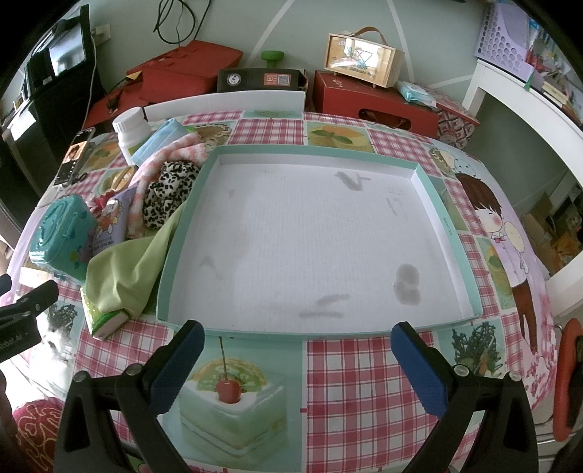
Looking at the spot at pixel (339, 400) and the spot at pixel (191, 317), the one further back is the spot at pixel (191, 317).
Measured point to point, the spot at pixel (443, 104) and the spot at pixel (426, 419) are 72.2 cm apart.
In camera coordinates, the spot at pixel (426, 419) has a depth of 13.2 cm.
